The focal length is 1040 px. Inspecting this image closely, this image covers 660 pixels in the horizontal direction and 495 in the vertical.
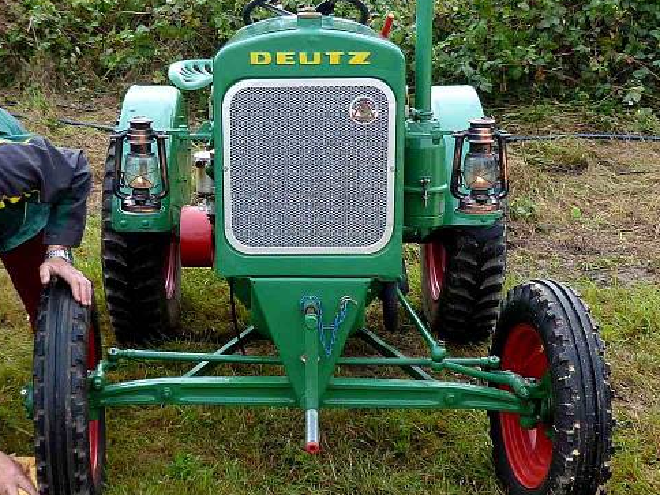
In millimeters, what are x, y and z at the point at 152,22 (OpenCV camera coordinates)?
(-1335, -1689, 7661)

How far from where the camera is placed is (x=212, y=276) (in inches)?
192

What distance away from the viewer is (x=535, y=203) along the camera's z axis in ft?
19.2

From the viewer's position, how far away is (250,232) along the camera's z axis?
3.00 meters

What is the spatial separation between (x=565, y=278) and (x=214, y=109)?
2.46 metres

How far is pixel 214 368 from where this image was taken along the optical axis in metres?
3.85

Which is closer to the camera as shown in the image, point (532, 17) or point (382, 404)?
point (382, 404)

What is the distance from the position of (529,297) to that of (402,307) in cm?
127

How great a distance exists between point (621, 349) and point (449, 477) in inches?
48.8

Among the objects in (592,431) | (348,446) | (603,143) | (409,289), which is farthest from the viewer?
(603,143)

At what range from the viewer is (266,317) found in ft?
9.82

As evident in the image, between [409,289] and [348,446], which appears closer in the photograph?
[348,446]

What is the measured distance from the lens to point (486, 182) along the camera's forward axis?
3349mm

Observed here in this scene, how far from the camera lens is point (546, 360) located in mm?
3066

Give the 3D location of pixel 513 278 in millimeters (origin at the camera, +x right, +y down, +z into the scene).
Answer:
(850, 144, 4896)

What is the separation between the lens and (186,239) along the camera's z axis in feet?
11.6

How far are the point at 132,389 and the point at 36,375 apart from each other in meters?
0.31

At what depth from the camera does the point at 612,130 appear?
703cm

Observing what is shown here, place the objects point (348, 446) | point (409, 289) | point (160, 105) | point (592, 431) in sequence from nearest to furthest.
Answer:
point (592, 431) → point (348, 446) → point (160, 105) → point (409, 289)

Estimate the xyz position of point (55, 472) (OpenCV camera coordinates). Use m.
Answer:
(-0.74, 0.61, 2.79)

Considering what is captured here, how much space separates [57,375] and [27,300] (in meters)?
0.77

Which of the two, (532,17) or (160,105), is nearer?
(160,105)

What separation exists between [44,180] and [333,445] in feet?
4.22
